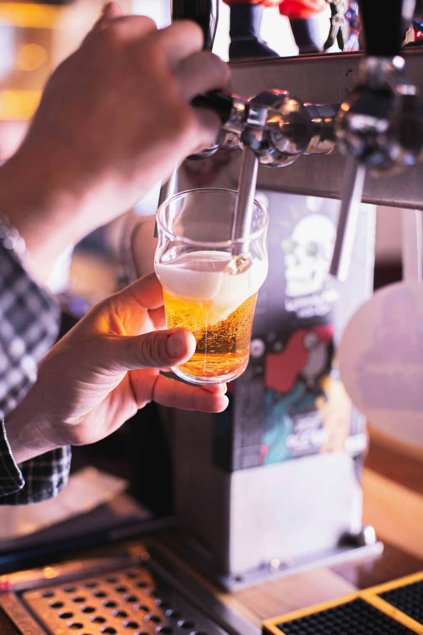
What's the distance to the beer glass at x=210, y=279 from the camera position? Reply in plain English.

The camera is 64.9 cm from the beer glass at x=210, y=279.

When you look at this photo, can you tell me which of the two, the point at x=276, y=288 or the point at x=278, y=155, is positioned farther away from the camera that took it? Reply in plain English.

The point at x=276, y=288 is farther.

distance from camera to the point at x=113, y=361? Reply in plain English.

Its depth is about 70.8 cm.

